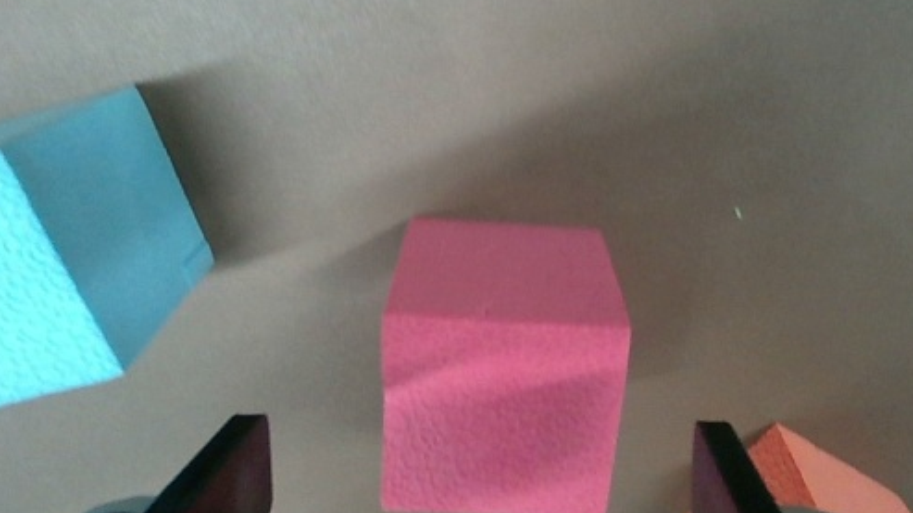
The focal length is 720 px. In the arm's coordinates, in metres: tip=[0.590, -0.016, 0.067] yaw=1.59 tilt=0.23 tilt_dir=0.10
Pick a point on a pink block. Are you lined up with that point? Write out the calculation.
Pink block: at (504, 321)
Spot straight below the gripper: (485, 417)
Gap right in the image ≈ 0.005 m
Gap up in the image ≈ 0.026 m
Image right, in the arm's axes = (cos(yaw), sin(yaw)) = (cos(1.59), sin(1.59)) = (-0.019, 1.000)
Image up, in the arm's axes = (-sin(yaw), cos(yaw)) = (-1.000, -0.019)
Move = gap right · image right + gap up · image up = 0.005 · (-0.019, 1.000) + 0.026 · (-1.000, -0.019) = (-0.026, 0.005) m
New position = tip + move = (0.590, -0.016) + (-0.026, 0.005) = (0.564, -0.011) m
Length of the move = √((-0.026)² + 0.005²) = 0.026 m
Lined up (within 0.02 m)? 0.026 ≥ 0.02, so no
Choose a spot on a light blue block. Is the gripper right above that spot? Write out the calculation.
Light blue block: at (67, 241)
Spot straight below the gripper: (485, 417)
Gap right in the image ≈ -0.093 m
Gap up in the image ≈ 0.050 m
Image right, in the arm's axes = (cos(yaw), sin(yaw)) = (cos(1.59), sin(1.59)) = (-0.019, 1.000)
Image up, in the arm's axes = (-sin(yaw), cos(yaw)) = (-1.000, -0.019)
Move = gap right · image right + gap up · image up = -0.093 · (-0.019, 1.000) + 0.050 · (-1.000, -0.019) = (-0.048, -0.094) m
New position = tip + move = (0.590, -0.016) + (-0.048, -0.094) = (0.542, -0.110) m
Length of the move = √((-0.048)² + (-0.094)²) = 0.106 m
Lined up (within 0.02 m)? 0.106 ≥ 0.02, so no
